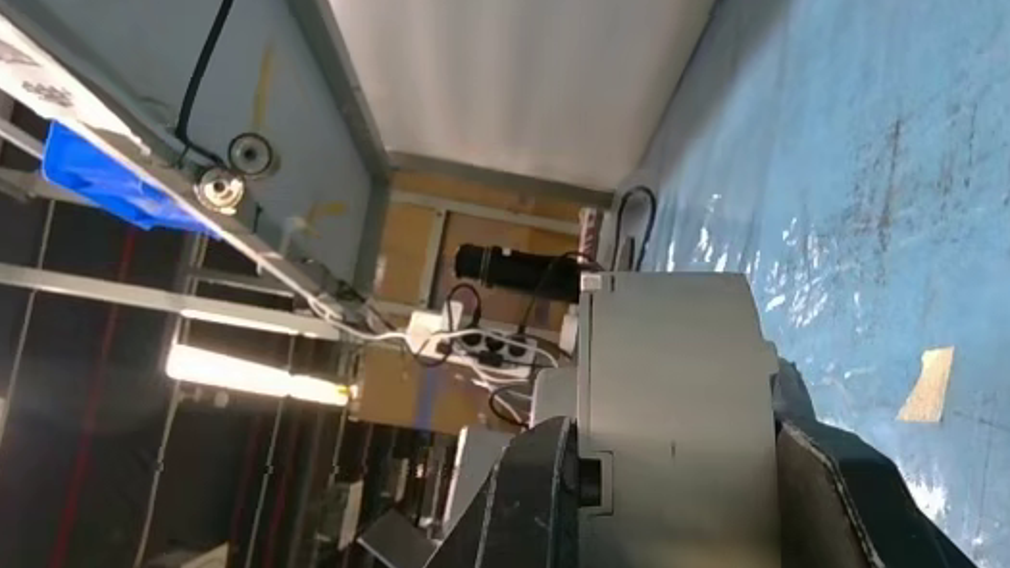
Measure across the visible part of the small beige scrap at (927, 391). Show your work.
Actual size ≈ 2.5 cm
Endpoints: (917, 422), (942, 347)
Size in pixels = √((942 − 917)² + (422 − 347)²) = 79 px
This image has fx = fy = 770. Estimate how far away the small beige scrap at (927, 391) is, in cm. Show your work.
Depth = focal length × actual size / size in pixels = 770 × 2.5 / 79 = 24.4 cm
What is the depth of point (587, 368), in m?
0.099
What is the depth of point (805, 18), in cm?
44.2
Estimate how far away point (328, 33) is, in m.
0.726
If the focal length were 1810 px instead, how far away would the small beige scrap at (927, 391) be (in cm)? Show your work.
Depth = focal length × actual size / size in pixels = 1810 × 2.5 / 79 = 57.3 cm
